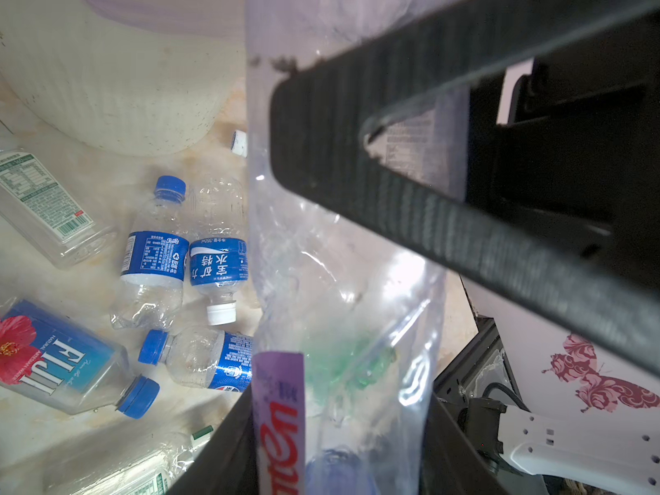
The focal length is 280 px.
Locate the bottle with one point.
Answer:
(340, 279)

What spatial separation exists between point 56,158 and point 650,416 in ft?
3.312

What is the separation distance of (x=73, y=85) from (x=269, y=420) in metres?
0.295

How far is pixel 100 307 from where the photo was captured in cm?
28.9

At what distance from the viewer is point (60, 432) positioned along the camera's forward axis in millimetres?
260

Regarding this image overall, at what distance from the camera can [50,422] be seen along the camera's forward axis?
258 mm

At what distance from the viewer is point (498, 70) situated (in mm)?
36

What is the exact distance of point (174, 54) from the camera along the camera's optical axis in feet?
0.649

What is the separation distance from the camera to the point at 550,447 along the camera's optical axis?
336mm

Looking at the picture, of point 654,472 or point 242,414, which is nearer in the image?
point 242,414

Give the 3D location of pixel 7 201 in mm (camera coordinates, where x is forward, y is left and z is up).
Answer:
(226, 260, 35)

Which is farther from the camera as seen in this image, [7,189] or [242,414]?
[7,189]

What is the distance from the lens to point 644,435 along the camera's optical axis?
0.284 meters

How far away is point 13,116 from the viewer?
0.910 feet

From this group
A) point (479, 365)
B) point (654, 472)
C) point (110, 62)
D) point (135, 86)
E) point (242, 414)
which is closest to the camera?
point (242, 414)

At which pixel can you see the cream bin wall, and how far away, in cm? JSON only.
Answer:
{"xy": [104, 77], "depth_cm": 20.9}

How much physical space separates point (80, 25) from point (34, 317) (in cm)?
20.7

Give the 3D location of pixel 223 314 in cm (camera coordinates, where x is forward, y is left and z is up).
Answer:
(31.3, 11.8, -6.9)

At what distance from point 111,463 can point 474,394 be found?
2.042 feet
